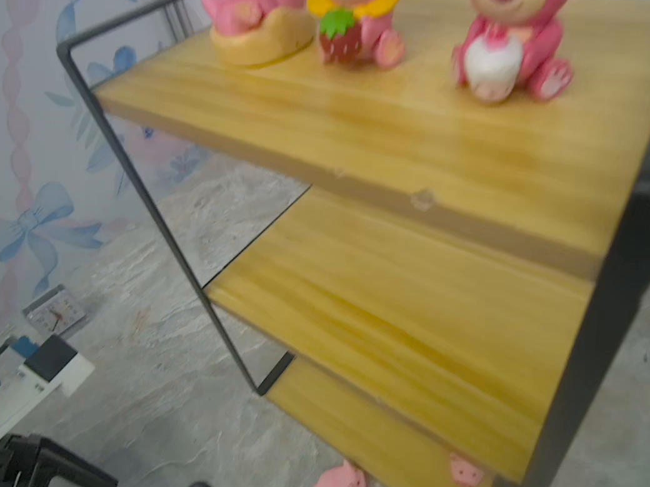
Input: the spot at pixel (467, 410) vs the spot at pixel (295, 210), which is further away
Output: That would be the spot at pixel (295, 210).
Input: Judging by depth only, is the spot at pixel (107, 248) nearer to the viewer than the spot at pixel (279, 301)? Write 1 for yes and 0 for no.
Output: 0
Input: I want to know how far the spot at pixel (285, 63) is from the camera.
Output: It's roughly 240 millimeters from the lens.
